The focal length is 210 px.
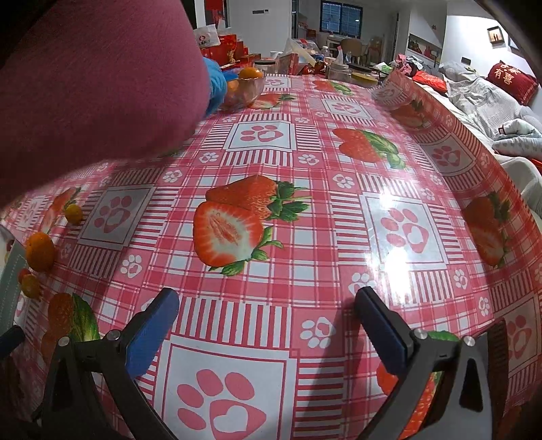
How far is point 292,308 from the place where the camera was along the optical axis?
0.111 meters

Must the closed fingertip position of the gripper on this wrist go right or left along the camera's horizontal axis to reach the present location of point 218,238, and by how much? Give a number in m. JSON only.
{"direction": "left", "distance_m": 0.033}

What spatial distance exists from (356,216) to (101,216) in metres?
0.228

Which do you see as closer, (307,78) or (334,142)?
(334,142)

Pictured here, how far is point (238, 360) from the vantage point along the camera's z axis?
9.3cm

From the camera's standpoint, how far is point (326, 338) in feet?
0.326

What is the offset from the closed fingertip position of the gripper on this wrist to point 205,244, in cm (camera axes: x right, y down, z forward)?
(-4.1, -2.8, 0.7)

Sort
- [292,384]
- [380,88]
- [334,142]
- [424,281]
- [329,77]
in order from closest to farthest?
[292,384]
[424,281]
[334,142]
[380,88]
[329,77]

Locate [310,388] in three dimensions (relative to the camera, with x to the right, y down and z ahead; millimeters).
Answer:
(23, 81, 83)

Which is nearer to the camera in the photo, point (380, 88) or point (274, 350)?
point (274, 350)

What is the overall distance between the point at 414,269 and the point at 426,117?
29.6 centimetres

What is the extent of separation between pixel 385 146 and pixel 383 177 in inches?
2.90

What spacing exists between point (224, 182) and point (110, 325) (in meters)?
0.143

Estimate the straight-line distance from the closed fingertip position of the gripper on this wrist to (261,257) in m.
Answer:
0.021

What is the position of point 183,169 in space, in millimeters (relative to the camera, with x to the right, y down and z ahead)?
(-80, -60, 186)

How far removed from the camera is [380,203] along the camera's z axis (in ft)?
0.511

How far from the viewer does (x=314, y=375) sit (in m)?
0.087

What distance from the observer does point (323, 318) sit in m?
0.106

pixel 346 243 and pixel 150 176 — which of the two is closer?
pixel 346 243

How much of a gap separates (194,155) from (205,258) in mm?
124

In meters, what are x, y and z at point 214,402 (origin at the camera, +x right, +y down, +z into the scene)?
(-0.026, 0.089, 0.078)

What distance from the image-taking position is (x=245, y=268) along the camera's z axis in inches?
4.92

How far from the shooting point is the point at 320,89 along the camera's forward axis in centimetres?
33.9

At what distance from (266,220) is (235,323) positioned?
0.074 meters

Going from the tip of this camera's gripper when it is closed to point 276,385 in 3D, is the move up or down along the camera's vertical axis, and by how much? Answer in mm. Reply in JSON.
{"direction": "down", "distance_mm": 42}

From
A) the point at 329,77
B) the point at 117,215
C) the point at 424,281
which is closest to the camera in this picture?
the point at 424,281

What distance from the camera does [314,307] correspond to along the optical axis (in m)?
0.110
